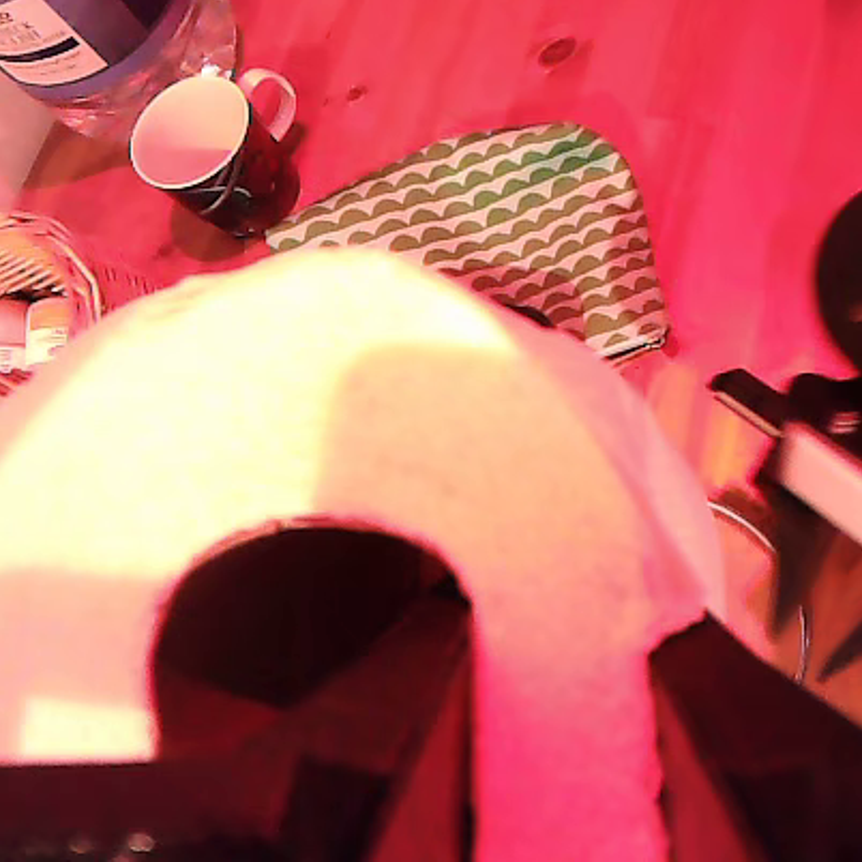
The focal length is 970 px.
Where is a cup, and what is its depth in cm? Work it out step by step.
Position in the image: (202, 144)
Opposite edges: (131, 158), (288, 151)
Span in pixels = √((288 - 131)² + (158 - 151)²) = 157 px
Real span ≈ 9.7 cm
Distance from the camera = focal length × real span / span in pixels = 970 × 9.7 / 157 = 59.9 cm
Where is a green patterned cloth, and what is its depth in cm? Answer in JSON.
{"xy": [522, 213], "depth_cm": 58.2}
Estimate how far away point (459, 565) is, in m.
0.10
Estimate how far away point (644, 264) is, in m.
0.56
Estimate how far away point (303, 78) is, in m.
0.71
